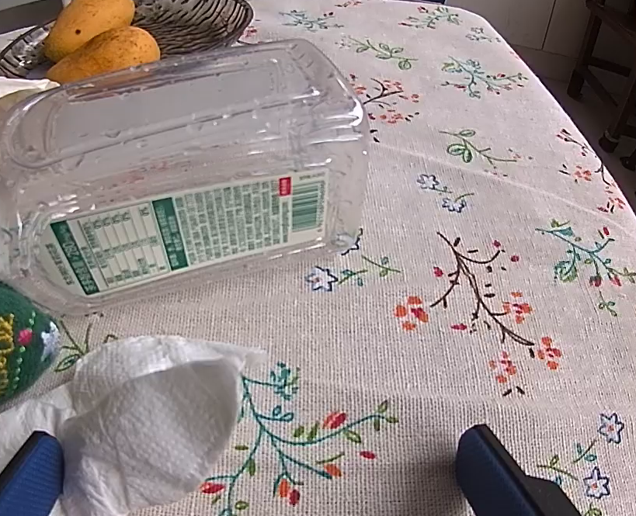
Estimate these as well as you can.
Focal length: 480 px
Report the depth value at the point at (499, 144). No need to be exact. 20 cm.
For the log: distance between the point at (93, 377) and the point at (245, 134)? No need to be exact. 7 cm.
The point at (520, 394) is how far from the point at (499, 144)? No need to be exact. 12 cm.
